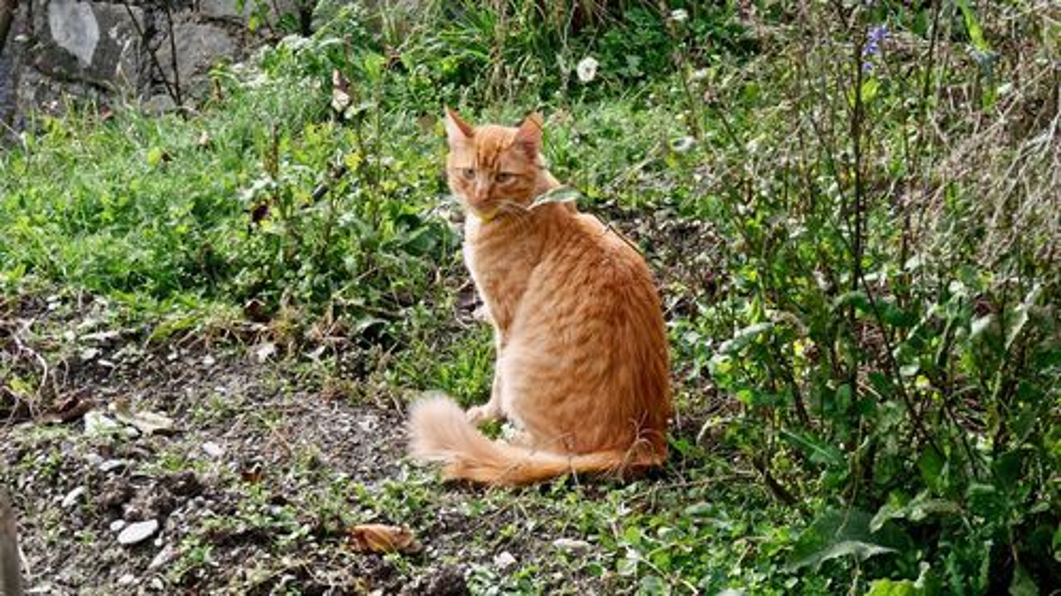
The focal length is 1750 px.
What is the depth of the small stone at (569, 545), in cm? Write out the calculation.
Edges: (552, 544), (590, 545)
Physical size ≈ 8.8 cm
Size in the image = √((590 - 552)² + (545 - 544)²) = 38 px
Distance from the camera = focal length · physical size / size in the image = 1750 · 8.8 / 38 = 405.3 cm
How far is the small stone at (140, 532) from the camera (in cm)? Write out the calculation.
Edges: (117, 540), (159, 522)
Physical size ≈ 10.6 cm
Size in the image = √((159 - 117)² + (540 - 522)²) = 46 px
Distance from the camera = focal length · physical size / size in the image = 1750 · 10.6 / 46 = 403.3 cm
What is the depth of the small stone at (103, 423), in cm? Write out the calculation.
Edges: (84, 425), (119, 425)
Physical size ≈ 9.2 cm
Size in the image = 119 - 84 = 35 px
Distance from the camera = focal length · physical size / size in the image = 1750 · 9.2 / 35 = 460.0 cm
